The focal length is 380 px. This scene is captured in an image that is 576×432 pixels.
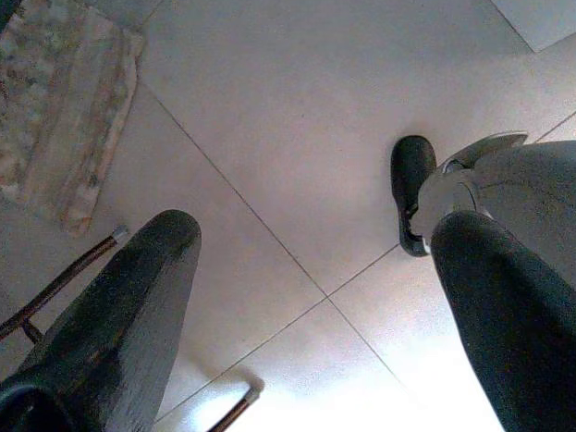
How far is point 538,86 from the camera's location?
53.7cm

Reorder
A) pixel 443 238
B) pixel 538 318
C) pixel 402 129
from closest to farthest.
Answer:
pixel 538 318 → pixel 443 238 → pixel 402 129

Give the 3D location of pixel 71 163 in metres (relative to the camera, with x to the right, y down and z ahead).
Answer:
(-0.379, -0.092, 0.663)

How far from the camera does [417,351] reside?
0.625 metres

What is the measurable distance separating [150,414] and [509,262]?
0.077 metres

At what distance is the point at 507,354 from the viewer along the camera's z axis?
0.070m

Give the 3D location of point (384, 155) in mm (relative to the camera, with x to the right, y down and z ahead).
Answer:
(150, -94, 586)

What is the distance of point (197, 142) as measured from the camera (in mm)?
630

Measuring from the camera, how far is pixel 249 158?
0.620 m

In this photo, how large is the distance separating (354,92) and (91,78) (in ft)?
1.425

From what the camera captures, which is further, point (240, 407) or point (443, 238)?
point (240, 407)

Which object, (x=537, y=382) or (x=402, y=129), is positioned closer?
(x=537, y=382)

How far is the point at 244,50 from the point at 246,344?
497 millimetres

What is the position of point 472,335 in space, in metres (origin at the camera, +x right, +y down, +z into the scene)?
(0.041, 0.026, 0.082)

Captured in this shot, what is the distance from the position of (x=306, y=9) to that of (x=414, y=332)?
21.21 inches

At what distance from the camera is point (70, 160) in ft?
2.172

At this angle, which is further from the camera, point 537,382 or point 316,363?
point 316,363

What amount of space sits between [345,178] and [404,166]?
9.2 centimetres

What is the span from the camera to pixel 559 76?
0.530 m

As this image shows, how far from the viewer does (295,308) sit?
64.8 cm

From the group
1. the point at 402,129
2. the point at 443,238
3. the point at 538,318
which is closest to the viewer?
the point at 538,318

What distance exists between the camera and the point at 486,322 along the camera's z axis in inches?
3.00

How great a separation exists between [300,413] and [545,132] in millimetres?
614
